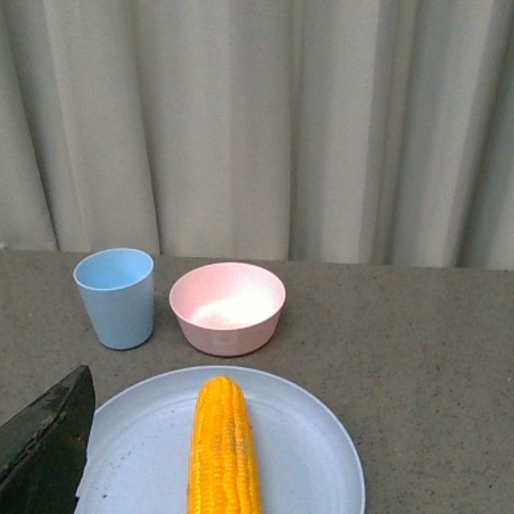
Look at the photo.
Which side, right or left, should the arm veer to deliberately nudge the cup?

left

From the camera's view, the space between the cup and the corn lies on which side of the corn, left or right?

left

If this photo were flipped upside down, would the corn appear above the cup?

yes

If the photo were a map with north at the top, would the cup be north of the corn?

yes

